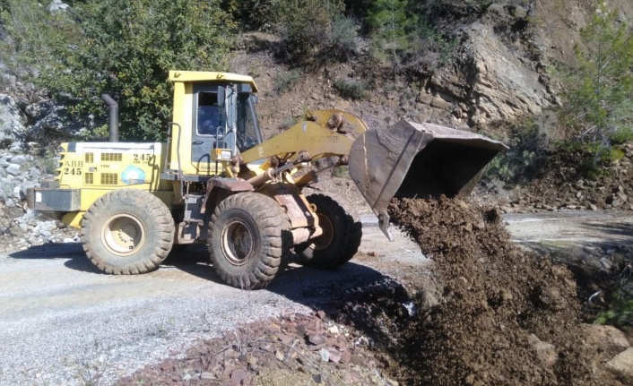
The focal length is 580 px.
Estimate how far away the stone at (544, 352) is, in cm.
545.7
